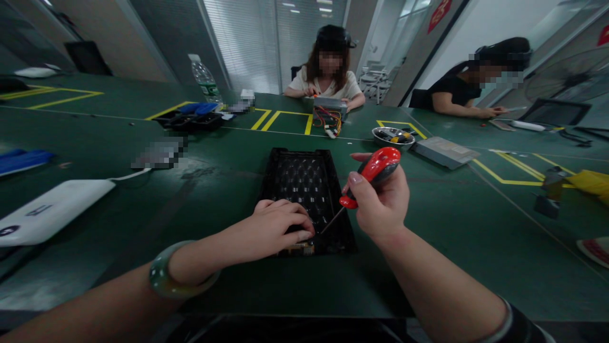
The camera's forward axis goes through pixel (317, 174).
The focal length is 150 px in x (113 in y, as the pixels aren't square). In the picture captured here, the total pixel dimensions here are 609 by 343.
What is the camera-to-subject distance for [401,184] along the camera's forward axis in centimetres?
16.2

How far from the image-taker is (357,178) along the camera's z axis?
15.6cm

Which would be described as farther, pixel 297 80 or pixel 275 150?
pixel 297 80

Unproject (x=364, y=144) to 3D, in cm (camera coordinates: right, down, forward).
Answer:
(18.8, -15.8, 58.9)

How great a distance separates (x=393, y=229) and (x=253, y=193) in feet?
0.939

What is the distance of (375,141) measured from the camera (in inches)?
23.69

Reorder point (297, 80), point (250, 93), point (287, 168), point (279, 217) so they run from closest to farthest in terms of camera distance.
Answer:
point (279, 217), point (287, 168), point (250, 93), point (297, 80)

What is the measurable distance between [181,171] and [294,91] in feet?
3.103

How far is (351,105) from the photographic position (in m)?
0.822

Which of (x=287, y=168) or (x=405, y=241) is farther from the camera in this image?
(x=287, y=168)

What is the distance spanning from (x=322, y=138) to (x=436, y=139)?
470mm

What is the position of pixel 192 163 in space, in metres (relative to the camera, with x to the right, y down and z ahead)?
(-0.354, -0.043, 0.415)

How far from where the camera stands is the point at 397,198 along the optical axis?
158mm

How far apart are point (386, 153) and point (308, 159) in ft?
1.128

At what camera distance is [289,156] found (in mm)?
456

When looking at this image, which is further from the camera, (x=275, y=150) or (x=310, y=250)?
(x=275, y=150)

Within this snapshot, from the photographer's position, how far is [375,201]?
0.485 feet

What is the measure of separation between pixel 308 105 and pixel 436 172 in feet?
2.998

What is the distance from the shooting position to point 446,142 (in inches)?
23.25

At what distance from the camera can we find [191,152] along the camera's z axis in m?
0.456

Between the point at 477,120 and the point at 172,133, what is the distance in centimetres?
178.3

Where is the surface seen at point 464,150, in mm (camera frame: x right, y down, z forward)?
(538, -117, 543)

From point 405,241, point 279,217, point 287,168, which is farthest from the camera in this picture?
point 287,168
